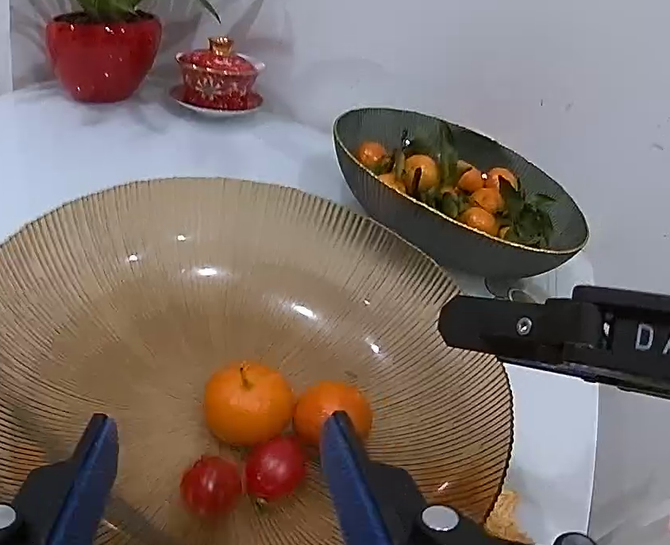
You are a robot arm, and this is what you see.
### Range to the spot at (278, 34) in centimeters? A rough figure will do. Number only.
59

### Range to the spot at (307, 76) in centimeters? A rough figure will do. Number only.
61

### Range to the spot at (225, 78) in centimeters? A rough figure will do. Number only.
53

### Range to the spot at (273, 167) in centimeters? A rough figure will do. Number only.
51

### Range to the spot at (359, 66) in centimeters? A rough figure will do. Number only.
57

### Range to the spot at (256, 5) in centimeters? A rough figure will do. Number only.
58

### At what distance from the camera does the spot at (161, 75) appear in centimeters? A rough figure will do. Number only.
68

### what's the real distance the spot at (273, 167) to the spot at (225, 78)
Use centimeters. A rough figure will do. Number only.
13

